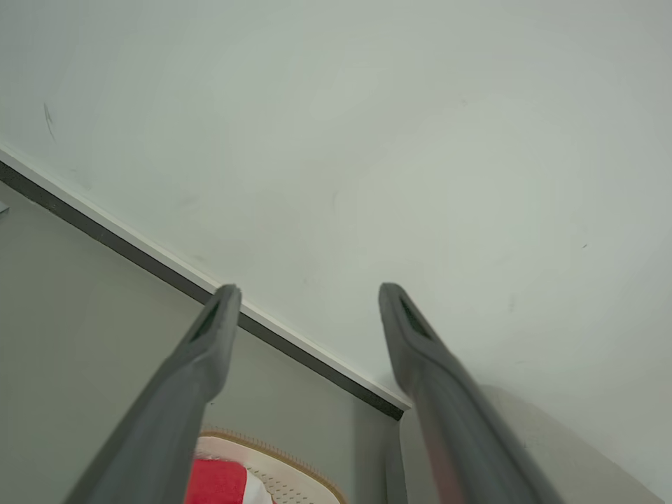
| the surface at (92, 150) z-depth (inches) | 21.8 |
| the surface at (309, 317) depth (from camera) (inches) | 29.3 |
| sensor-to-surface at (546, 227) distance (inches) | 25.0 |
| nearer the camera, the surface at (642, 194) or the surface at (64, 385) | surface at (64, 385) |
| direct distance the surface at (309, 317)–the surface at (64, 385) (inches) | 17.9 |
